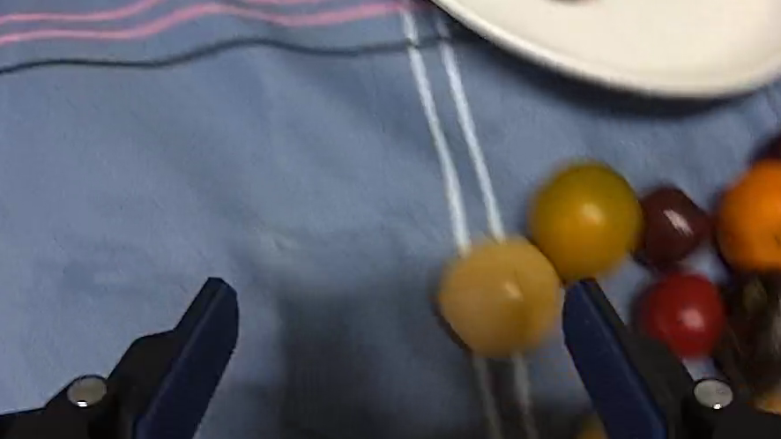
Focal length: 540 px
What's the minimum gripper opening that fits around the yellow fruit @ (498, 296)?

It's about 36 mm across.

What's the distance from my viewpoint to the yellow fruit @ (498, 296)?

About 153 mm.

